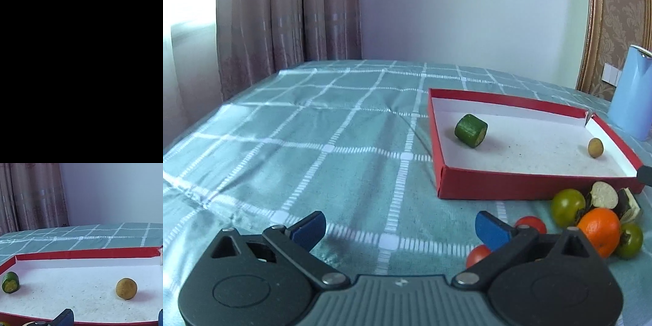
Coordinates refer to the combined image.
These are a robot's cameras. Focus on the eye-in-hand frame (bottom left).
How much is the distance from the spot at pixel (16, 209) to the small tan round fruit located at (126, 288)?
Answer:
roughly 42.9 inches
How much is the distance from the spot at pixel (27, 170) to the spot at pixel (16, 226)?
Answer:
roughly 15.0 inches
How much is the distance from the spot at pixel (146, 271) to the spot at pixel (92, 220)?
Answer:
roughly 43.3 inches
